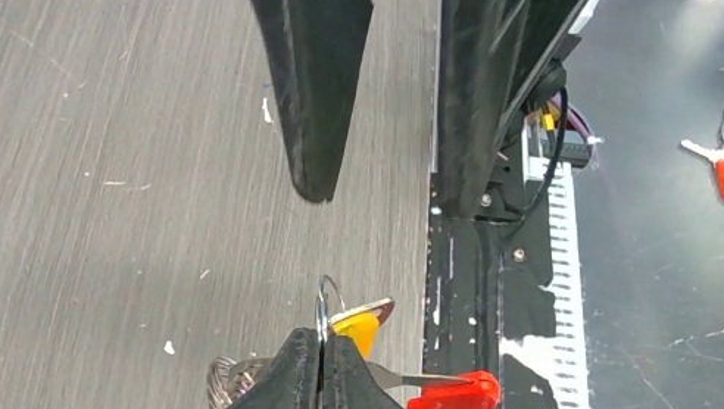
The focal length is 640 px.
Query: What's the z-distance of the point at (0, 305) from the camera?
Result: 460 millimeters from the camera.
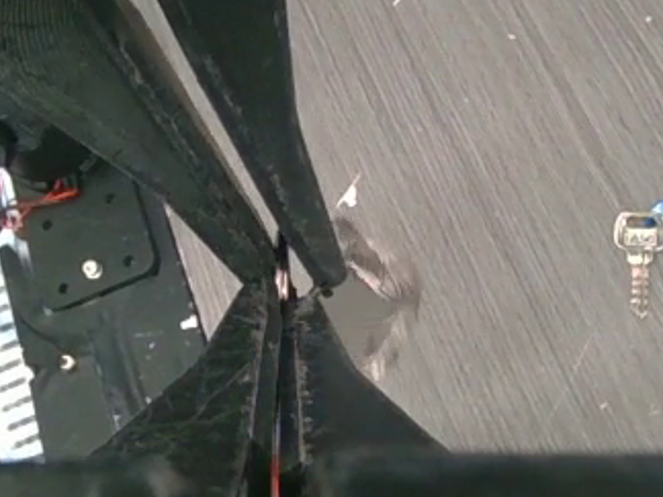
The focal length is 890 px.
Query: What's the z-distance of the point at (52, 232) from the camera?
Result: 499 millimeters from the camera.
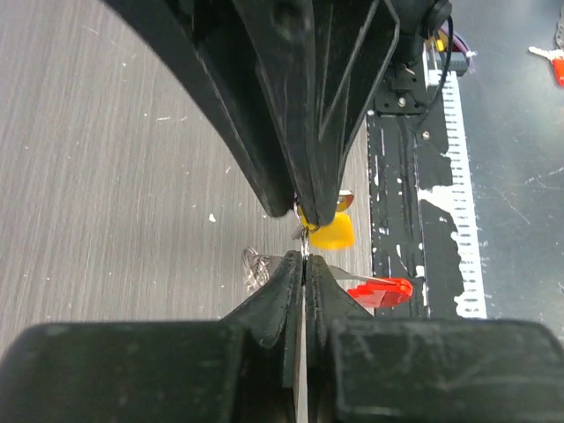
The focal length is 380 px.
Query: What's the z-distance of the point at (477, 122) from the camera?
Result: 488 millimeters from the camera.
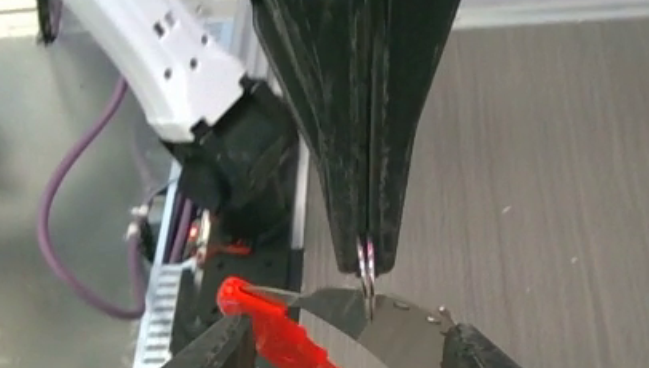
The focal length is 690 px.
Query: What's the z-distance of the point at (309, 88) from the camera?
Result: 148 millimeters from the camera.
